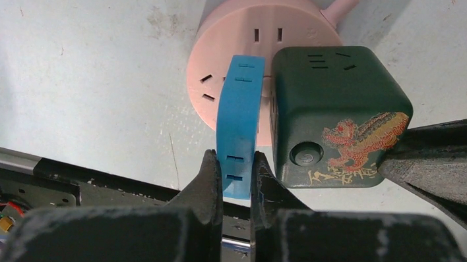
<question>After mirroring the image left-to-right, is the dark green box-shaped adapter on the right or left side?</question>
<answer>Left.</answer>
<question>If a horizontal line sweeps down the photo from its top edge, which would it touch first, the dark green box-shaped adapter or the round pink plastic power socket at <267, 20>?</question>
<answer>The round pink plastic power socket.</answer>
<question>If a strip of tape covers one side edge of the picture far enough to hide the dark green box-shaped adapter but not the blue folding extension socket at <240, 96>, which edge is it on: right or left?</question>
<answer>Right.</answer>
